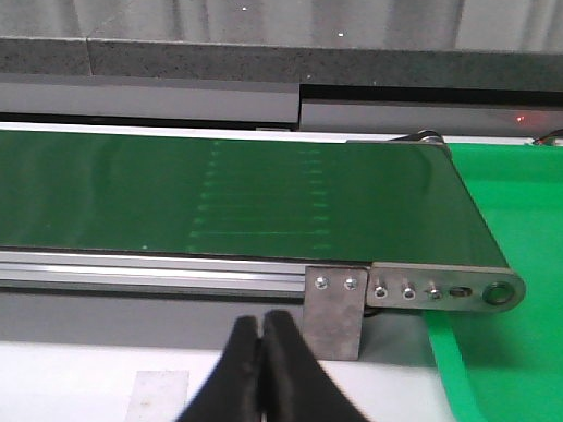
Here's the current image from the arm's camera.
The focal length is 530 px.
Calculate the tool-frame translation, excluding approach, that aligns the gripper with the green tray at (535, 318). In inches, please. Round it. right 7 inches; down 5 inches
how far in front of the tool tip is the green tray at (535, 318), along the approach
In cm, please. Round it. about 21 centimeters
